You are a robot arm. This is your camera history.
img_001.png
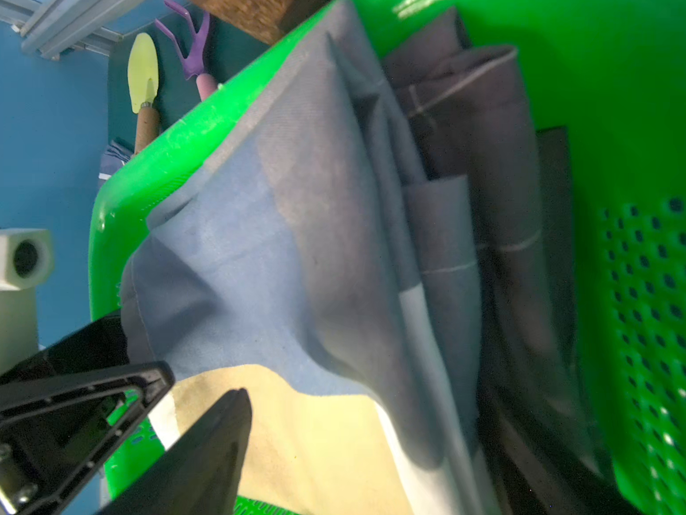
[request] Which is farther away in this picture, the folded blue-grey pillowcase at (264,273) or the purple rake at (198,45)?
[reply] purple rake
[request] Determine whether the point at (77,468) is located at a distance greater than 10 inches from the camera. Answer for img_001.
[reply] no
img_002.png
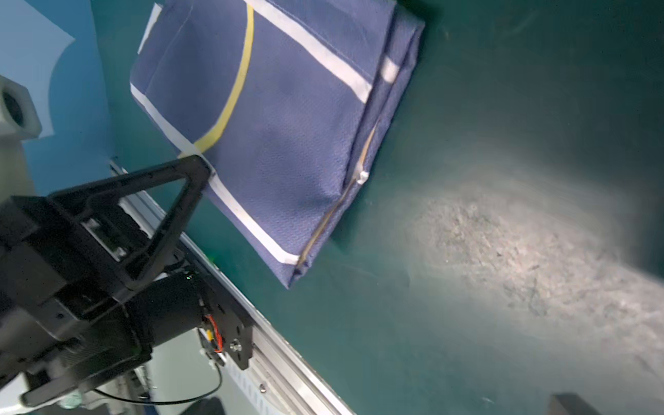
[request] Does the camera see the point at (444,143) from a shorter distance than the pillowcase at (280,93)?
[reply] yes
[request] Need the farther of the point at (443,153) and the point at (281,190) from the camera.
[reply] point at (281,190)
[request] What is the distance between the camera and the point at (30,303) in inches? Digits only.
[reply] 7.1
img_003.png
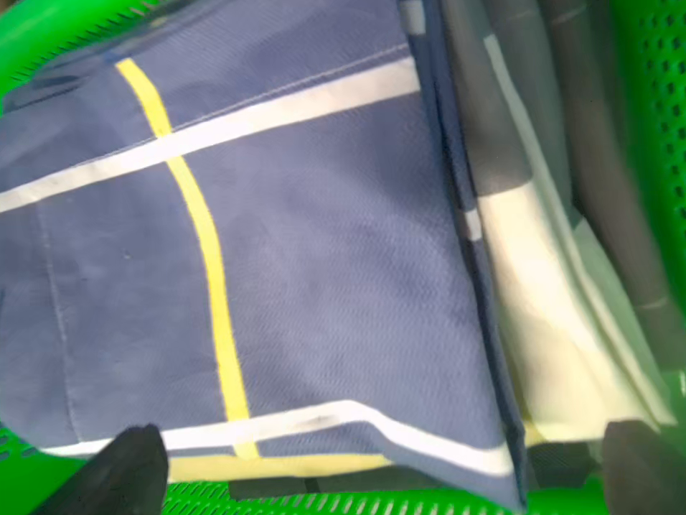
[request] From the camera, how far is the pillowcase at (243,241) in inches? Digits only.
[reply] 6.7
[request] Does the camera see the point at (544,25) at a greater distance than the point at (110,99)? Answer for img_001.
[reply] no
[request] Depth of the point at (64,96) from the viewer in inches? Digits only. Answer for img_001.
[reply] 19.2
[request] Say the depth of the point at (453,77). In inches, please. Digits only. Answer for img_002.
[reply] 5.9
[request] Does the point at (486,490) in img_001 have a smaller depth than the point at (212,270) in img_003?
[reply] yes
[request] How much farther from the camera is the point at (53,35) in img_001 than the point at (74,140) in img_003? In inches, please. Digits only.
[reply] 8.2
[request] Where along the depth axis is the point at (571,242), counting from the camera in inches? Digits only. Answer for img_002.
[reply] 4.9
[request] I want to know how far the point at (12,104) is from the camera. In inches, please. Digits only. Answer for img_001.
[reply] 17.9
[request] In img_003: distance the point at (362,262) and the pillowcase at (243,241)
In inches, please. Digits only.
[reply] 1.9
